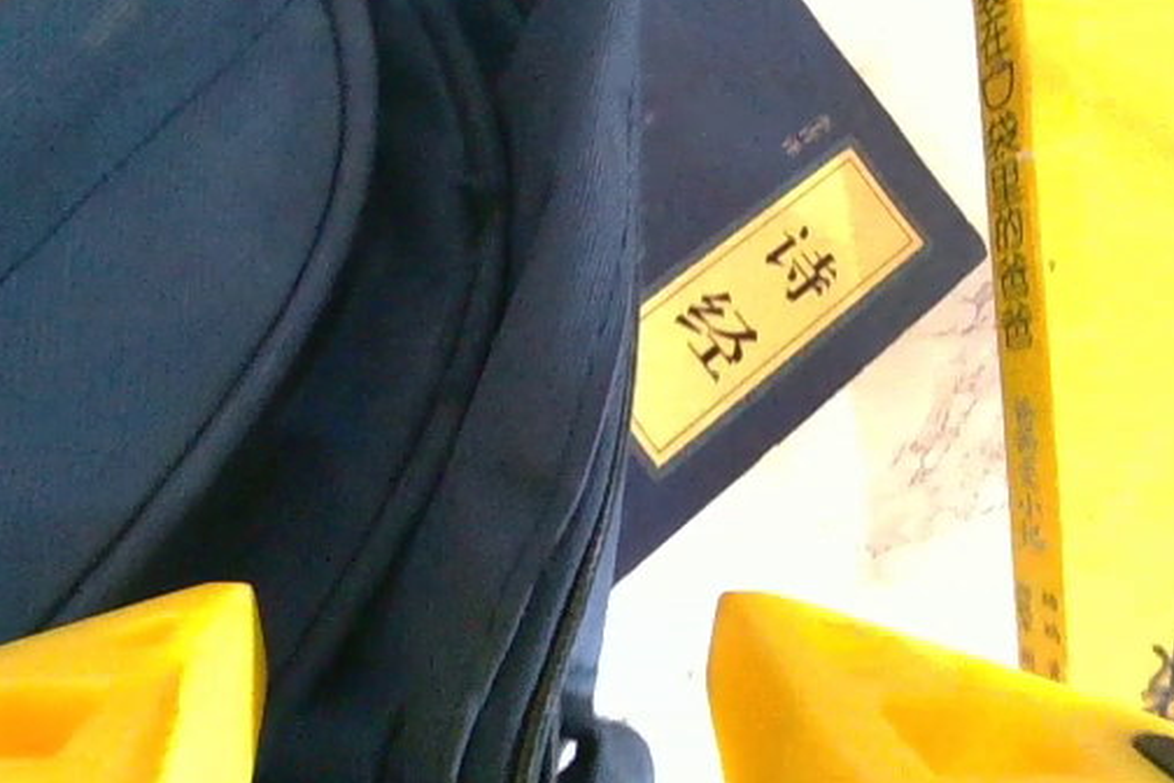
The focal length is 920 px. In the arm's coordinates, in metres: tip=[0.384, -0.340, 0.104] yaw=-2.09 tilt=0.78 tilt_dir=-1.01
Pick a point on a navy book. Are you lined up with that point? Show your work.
Navy book: pixel (762, 238)
Spot straight below the gripper: (488, 636)
Offset right in the picture ≈ 0.103 m
Offset up in the picture ≈ 0.075 m
Picture right, in the arm's axes = (cos(yaw), sin(yaw)) = (cos(-2.09), sin(-2.09)) = (-0.496, -0.868)
Picture up, in the arm's axes = (-sin(yaw), cos(yaw)) = (0.868, -0.496)
Move = offset right × picture right + offset up × picture up = 0.103 × (-0.496, -0.868) + 0.075 × (0.868, -0.496) = (0.014, -0.127) m
Target = tip + move = (0.384, -0.340) + (0.014, -0.127) = (0.398, -0.467) m
Distance to move = √(0.014² + (-0.127)²) = 0.128 m
Lined up (within 0.02 m)? 0.128 ≥ 0.02, so no
